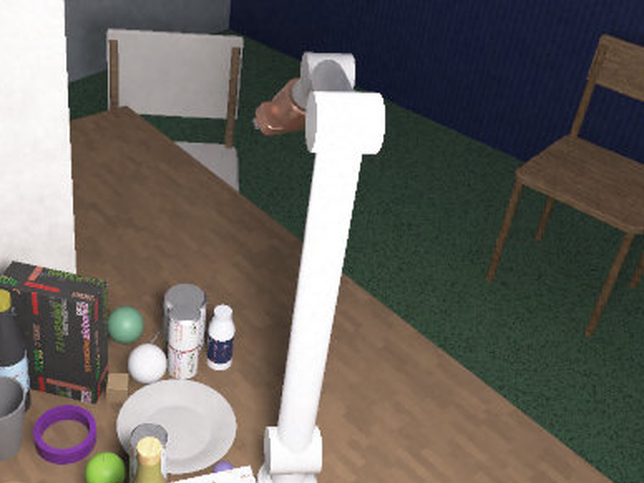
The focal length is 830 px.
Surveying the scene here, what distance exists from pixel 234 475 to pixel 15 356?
1.233 ft

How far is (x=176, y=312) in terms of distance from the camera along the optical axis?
4.438 feet

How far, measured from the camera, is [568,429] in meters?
2.585

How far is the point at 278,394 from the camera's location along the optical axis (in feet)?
4.676

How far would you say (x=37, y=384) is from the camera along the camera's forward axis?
1.340 metres

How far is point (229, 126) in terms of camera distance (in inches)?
105.65

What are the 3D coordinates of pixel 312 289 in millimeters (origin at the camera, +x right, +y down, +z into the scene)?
(-13, 58, 1011)

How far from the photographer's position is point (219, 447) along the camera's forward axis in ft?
4.261

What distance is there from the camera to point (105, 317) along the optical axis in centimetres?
130.2

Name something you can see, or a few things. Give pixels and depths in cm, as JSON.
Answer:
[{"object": "ball", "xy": [146, 364], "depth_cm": 135.7}, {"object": "box", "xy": [60, 329], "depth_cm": 125.7}]

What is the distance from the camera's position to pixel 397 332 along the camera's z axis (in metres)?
1.592

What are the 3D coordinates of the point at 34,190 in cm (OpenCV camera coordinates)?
(-45.6, -8.0, 126.7)
